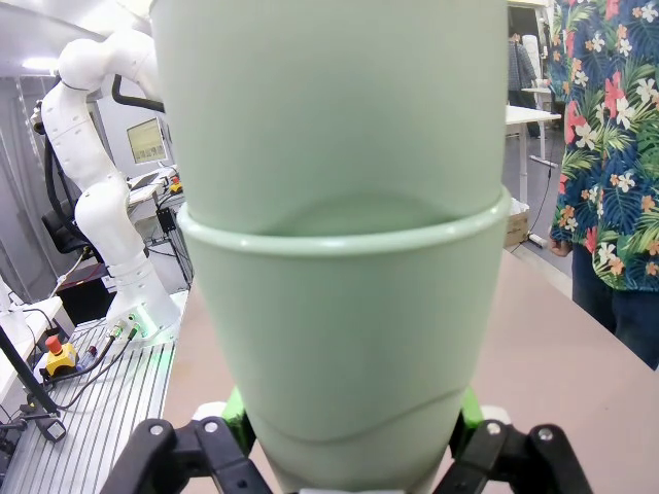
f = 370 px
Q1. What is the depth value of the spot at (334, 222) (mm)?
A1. 58

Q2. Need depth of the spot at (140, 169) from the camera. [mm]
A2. 3246

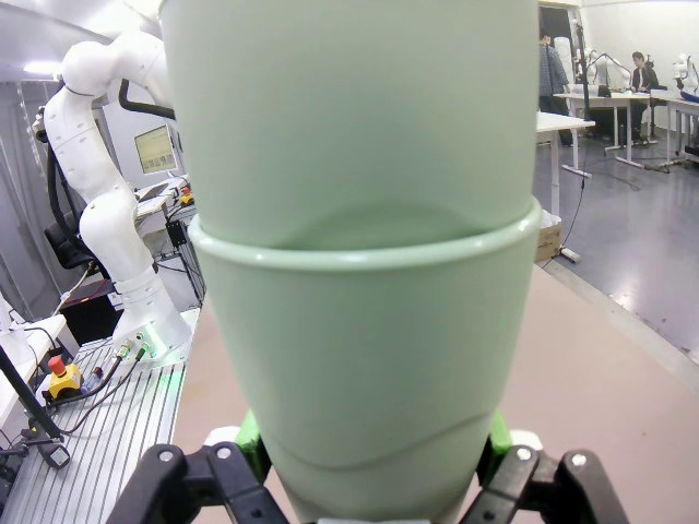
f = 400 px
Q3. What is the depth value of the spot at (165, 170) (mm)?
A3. 2967

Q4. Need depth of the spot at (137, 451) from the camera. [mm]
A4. 601

